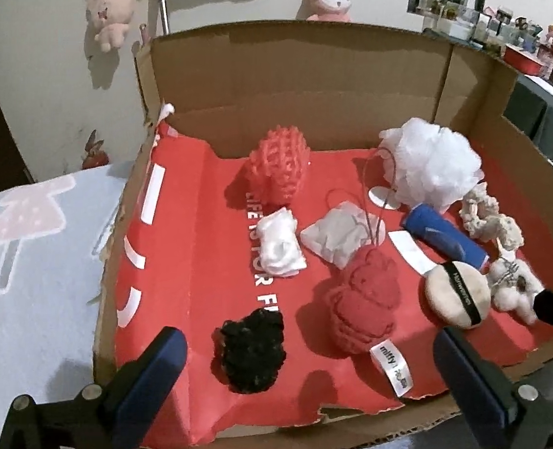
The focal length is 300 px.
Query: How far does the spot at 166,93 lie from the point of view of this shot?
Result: I'd estimate 237 millimetres.
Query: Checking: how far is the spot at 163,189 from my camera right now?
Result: It's roughly 221 millimetres from the lens.
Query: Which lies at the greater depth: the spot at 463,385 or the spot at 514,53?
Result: The spot at 514,53 is farther.
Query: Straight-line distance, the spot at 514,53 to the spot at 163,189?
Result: My estimate is 1183 millimetres.
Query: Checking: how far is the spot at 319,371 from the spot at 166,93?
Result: About 250 millimetres.
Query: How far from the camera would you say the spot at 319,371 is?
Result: Maybe 160 millimetres.
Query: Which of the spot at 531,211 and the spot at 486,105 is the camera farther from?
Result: The spot at 486,105 sits farther back.
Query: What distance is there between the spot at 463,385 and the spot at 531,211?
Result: It comes to 256 millimetres.
